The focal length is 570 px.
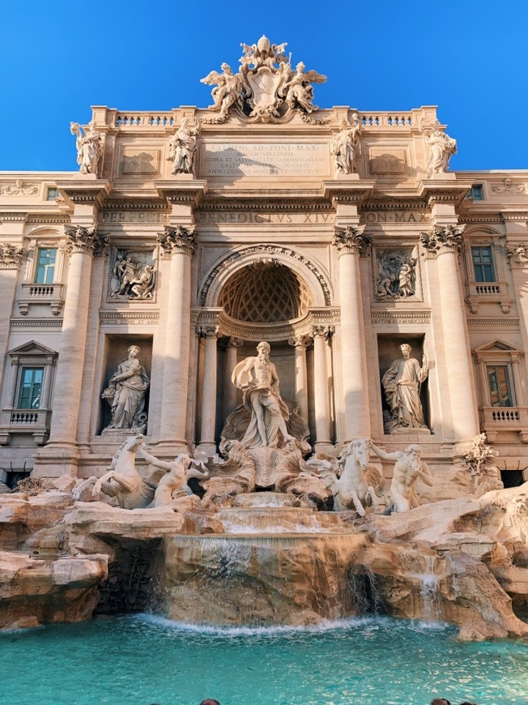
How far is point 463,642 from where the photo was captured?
898cm

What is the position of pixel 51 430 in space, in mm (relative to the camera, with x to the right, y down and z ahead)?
(-6996, 2572, 18656)

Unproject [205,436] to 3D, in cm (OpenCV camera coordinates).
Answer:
(-198, 283, 1914)

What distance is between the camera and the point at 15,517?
41.5 feet

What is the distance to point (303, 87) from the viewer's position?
22938mm

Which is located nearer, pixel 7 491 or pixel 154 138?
pixel 7 491

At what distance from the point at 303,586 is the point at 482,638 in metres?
3.02

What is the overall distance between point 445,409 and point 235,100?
14.5 meters

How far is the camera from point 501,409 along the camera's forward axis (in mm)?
20047

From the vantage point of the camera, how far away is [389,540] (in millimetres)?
12070

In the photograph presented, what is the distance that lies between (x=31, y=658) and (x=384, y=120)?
21736 millimetres

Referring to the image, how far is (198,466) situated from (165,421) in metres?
2.11

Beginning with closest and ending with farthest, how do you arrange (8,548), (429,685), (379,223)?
(429,685), (8,548), (379,223)

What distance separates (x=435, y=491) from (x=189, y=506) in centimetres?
788

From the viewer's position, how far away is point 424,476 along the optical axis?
1443 cm

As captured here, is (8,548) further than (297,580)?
Yes

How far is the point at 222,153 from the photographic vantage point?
72.9 feet

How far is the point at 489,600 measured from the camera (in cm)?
981

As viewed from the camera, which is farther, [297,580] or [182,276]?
[182,276]

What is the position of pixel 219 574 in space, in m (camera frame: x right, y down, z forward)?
(-0.81, 4.07, 10.37)

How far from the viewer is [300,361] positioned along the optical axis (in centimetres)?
2108

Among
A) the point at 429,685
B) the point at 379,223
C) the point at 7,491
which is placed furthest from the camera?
the point at 379,223

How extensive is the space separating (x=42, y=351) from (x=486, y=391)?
52.8 ft
